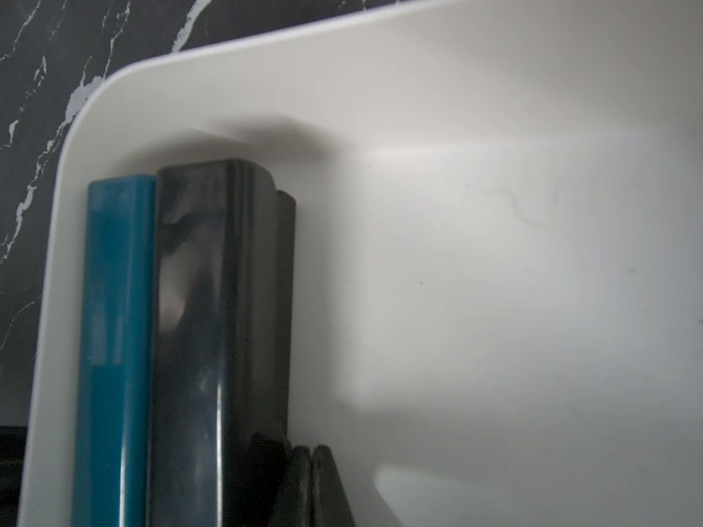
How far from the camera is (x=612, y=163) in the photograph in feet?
0.276

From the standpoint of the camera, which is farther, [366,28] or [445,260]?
[445,260]

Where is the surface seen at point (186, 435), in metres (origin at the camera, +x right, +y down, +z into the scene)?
(-0.036, 0.035, 0.072)

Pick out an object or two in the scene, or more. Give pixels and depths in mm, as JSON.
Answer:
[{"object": "teal bar", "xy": [115, 354], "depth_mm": 76}, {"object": "black bar", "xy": [199, 328], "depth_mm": 73}]

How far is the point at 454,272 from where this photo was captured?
0.092m

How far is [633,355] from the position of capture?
8.0cm

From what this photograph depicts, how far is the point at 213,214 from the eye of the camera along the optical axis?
0.075 m

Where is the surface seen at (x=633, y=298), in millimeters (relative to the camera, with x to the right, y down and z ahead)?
(61, 7, 81)

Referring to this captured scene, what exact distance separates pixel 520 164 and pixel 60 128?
7.58 inches

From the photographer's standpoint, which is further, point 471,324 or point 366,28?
point 471,324

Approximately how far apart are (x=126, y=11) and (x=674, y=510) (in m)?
0.232

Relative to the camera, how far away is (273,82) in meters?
0.079

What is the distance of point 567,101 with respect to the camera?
3.23 inches

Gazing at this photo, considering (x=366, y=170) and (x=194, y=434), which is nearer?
(x=194, y=434)

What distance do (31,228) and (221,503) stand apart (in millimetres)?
162

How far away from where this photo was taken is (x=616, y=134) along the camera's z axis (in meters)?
0.084

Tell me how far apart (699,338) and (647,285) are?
0.042 feet

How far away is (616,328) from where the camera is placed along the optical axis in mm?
82
